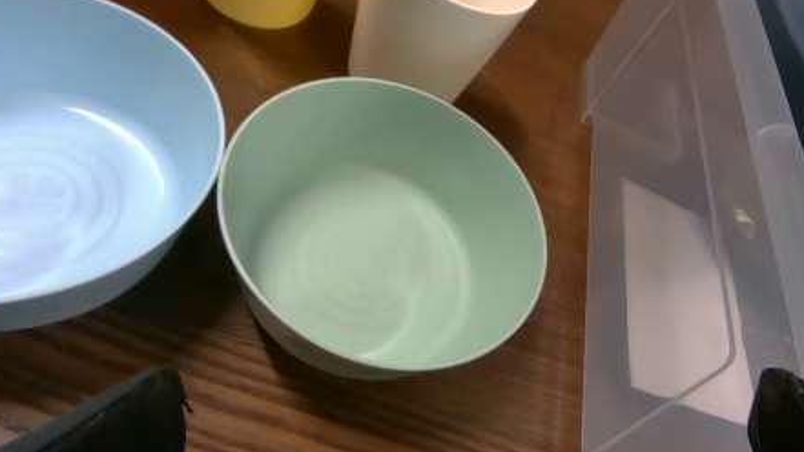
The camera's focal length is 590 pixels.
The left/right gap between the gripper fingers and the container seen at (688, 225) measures 0.077 m to the right.
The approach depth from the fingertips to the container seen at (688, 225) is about 0.113 m.
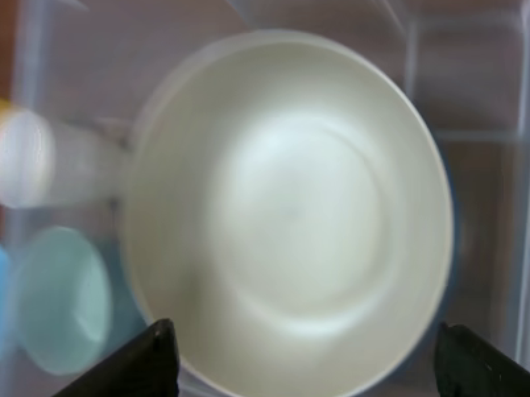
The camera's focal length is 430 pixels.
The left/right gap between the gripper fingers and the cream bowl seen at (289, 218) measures 0.020 m to the left.
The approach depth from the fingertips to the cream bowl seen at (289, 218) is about 0.179 m.
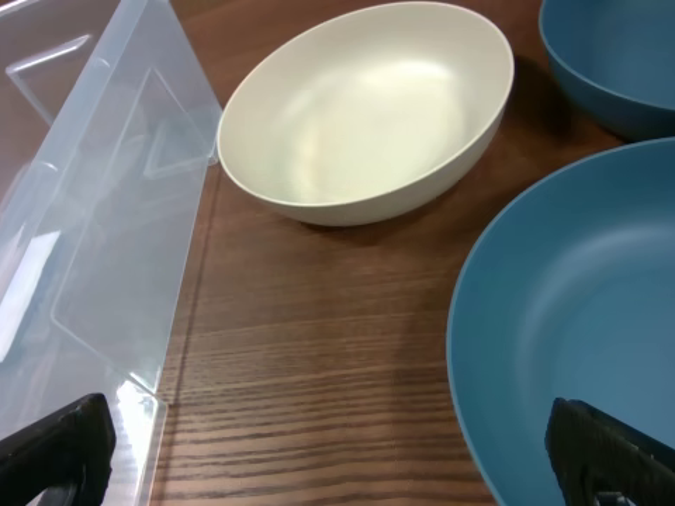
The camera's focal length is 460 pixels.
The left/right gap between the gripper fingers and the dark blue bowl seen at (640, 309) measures 0.140 m to the right.
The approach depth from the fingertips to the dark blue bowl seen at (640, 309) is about 0.112 m.
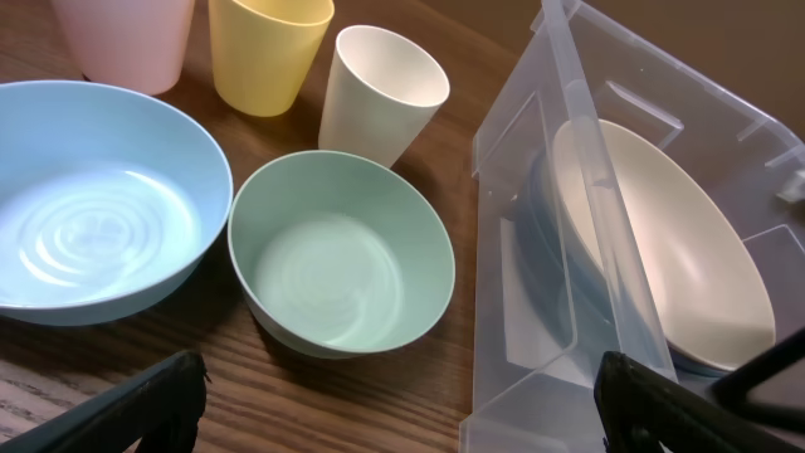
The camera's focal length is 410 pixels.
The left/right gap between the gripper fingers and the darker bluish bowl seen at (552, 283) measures 0.071 m to the right.
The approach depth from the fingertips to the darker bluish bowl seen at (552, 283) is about 0.093 m.
